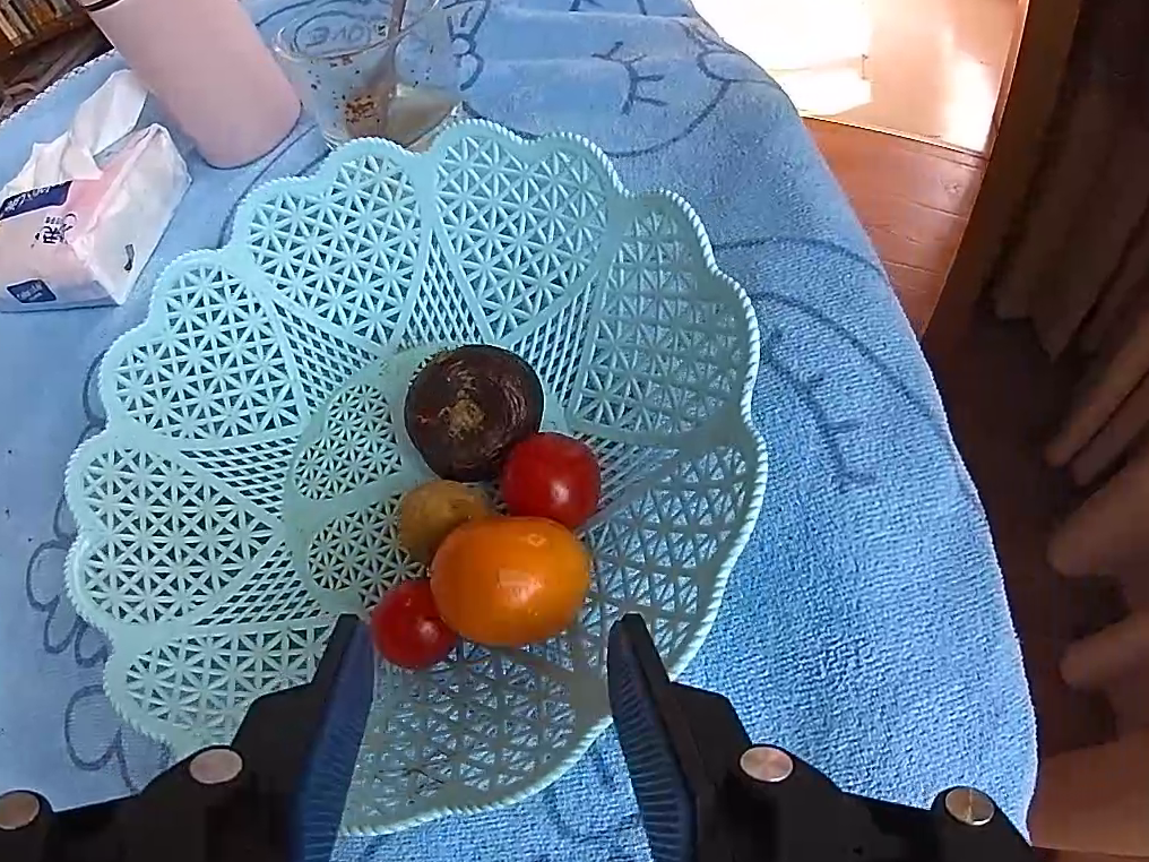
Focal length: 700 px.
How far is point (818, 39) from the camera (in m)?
1.392
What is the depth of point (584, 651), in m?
0.173
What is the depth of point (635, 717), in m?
0.098
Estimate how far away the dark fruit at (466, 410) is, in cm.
21.3
